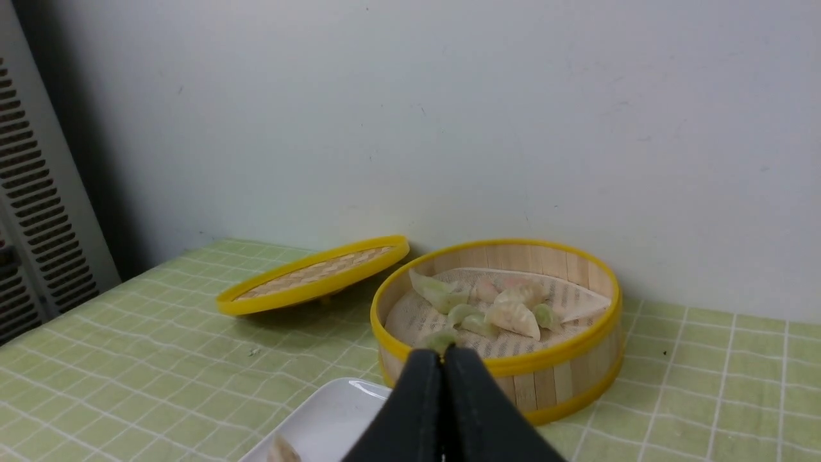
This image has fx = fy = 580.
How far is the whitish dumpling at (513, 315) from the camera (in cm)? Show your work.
Real size ≈ 5.3 cm
Endpoints: (490, 308), (538, 324)
Size in the image = √((538 − 490)² + (324 − 308)²) = 51 px
Depth = focal length × real size ÷ size in the image = 580 × 5.3 ÷ 51 = 60.3 cm
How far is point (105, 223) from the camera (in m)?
1.331
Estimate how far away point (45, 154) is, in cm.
107.1
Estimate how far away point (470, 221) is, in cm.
77.1
